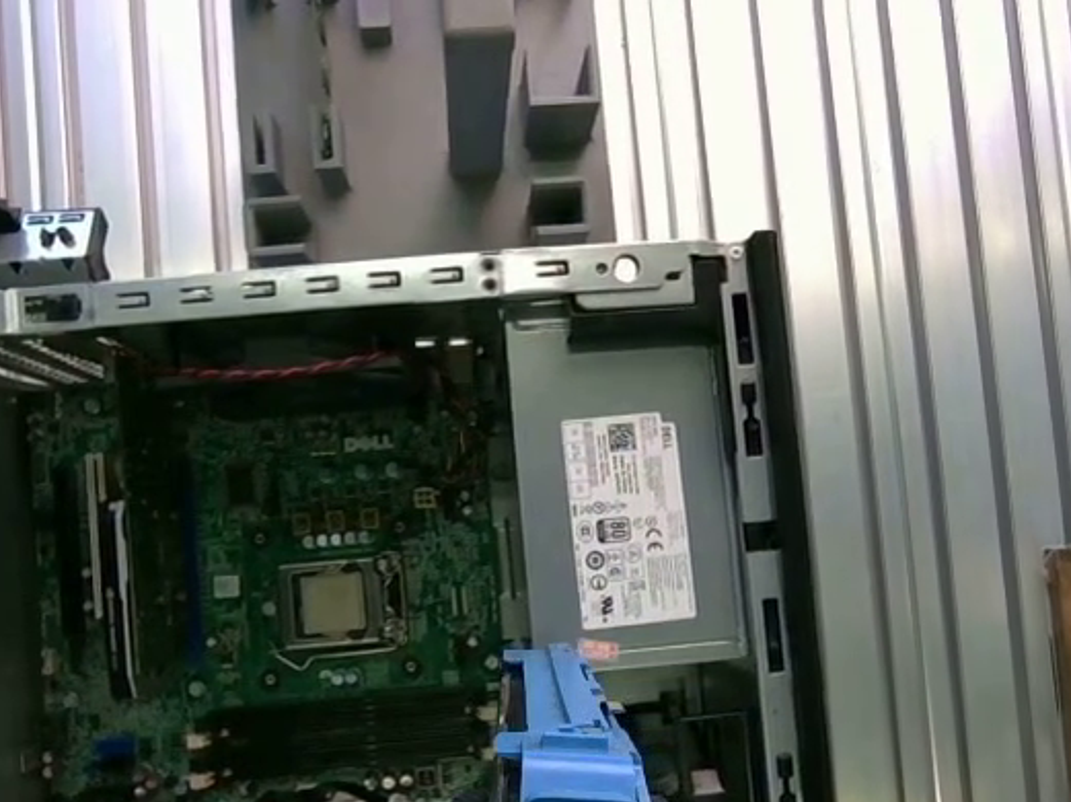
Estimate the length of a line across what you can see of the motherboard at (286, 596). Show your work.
True span ≈ 24.3 cm
Edge pixels: (40, 608), (498, 587)
Span in the image = √((498 − 40)² + (608 − 587)²) = 458 px
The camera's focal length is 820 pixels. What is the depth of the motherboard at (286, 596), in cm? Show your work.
Distance from the camera = focal length × true span ÷ span in the image = 820 × 24.3 ÷ 458 = 43.5 cm
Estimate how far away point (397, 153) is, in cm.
45.7
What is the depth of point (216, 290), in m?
0.282
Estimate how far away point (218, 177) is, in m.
0.456
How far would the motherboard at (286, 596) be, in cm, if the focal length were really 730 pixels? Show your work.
Distance from the camera = focal length × true span ÷ span in the image = 730 × 24.3 ÷ 458 = 38.7 cm
